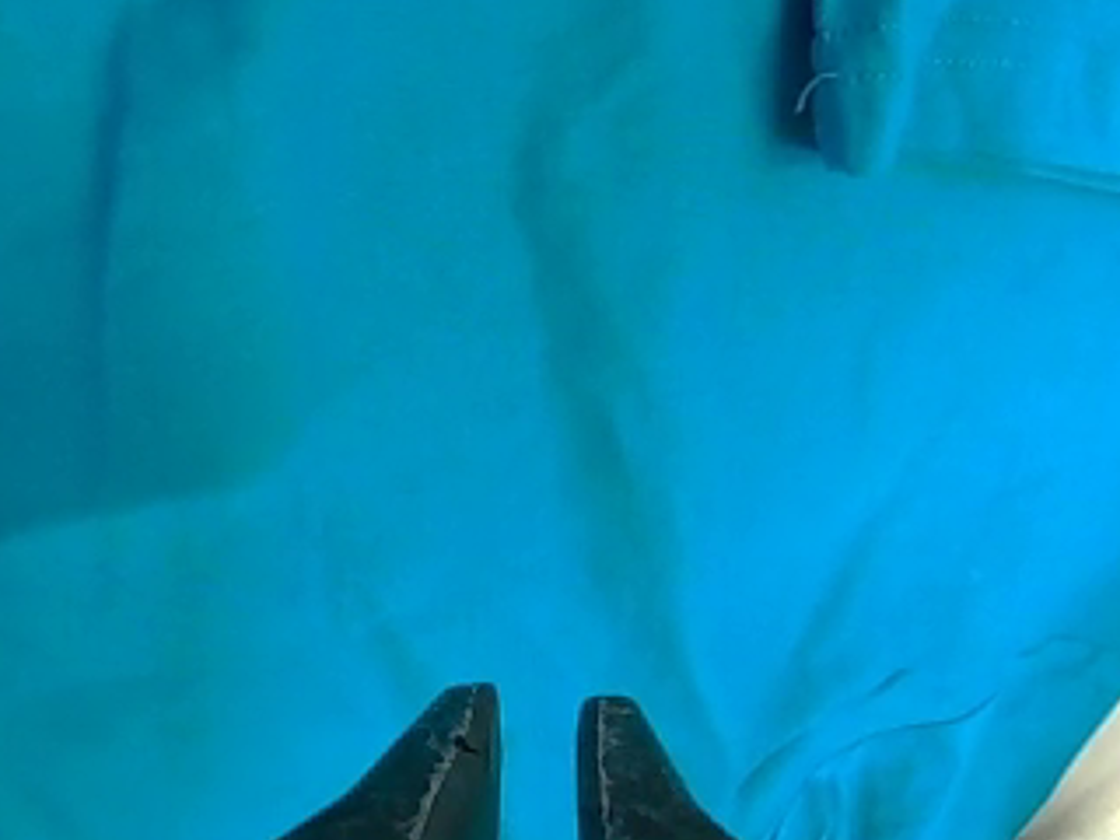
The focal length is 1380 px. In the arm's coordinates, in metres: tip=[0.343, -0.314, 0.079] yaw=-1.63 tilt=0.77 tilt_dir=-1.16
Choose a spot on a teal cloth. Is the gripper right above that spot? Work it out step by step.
Teal cloth: at (197, 239)
Going straight down, the gripper lands at: (281, 525)
Error right in the image ≈ -0.005 m
Error up in the image ≈ 0.042 m
Image right, in the arm's axes = (cos(yaw), sin(yaw)) = (cos(-1.63), sin(-1.63)) = (-0.059, -0.998)
Image up, in the arm's axes = (-sin(yaw), cos(yaw)) = (0.998, -0.059)
Move = error right × image right + error up × image up = -0.005 × (-0.059, -0.998) + 0.042 × (0.998, -0.059) = (0.042, 0.003) m
Target = tip + move = (0.343, -0.314) + (0.042, 0.003) = (0.385, -0.311) m
Length of the move = √(0.042² + 0.003²) = 0.042 m
Lined up (within 0.02 m)? 0.042 ≥ 0.02, so no
